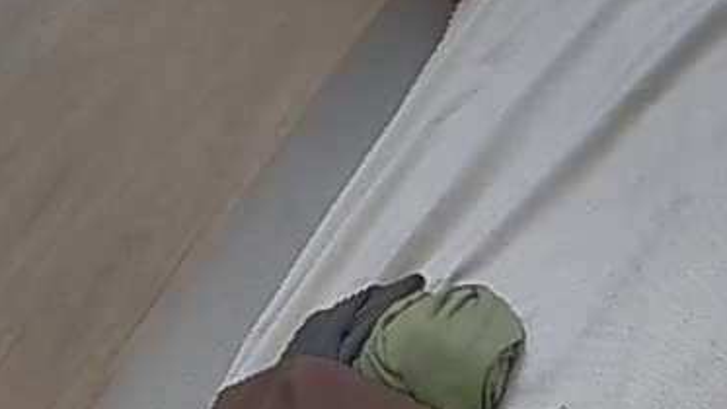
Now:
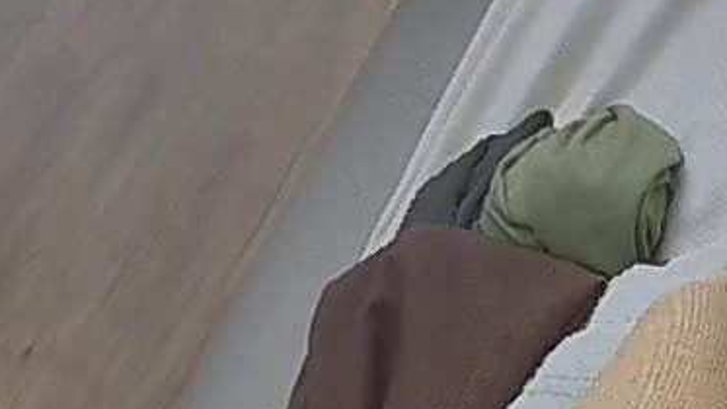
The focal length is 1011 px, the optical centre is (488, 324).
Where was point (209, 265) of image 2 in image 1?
[97, 343]
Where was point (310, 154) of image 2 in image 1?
[198, 253]
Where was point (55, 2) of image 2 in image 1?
out of view
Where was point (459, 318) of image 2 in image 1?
out of view
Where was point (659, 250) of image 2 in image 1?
out of view
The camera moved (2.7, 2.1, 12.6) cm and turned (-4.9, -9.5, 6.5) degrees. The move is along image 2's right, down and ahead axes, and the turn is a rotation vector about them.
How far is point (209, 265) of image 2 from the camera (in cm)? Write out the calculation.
Same point in image 1: (97, 343)
Lens distortion: too large to triangulate
Estimated depth ≈ 90.3 cm
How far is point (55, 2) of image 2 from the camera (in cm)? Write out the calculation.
Same point in image 1: out of view, so can't triangulate
Estimated depth ≈ 91.0 cm
